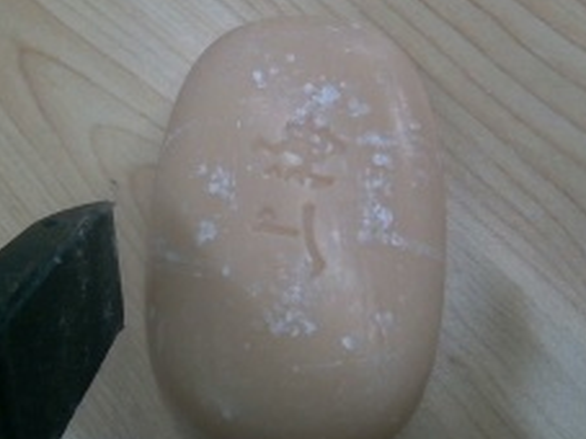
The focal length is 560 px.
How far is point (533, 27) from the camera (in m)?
0.143
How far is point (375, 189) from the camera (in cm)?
10.2
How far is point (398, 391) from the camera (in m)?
0.096
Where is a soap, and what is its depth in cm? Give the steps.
Pixel: (295, 238)
Opposite edges: (148, 242), (445, 242)
Span in the image = 445 - 148 = 297 px
Actual span ≈ 5.5 cm
Distance = focal length · actual span / span in the image = 560 · 5.5 / 297 = 10.4 cm
